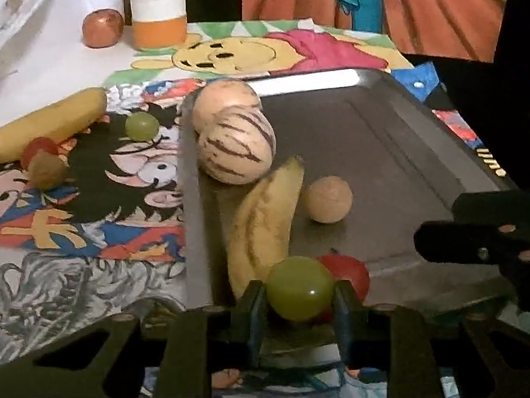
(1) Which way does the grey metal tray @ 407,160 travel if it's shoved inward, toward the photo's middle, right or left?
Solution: left
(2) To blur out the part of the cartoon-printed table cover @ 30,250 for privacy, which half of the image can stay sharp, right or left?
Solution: right
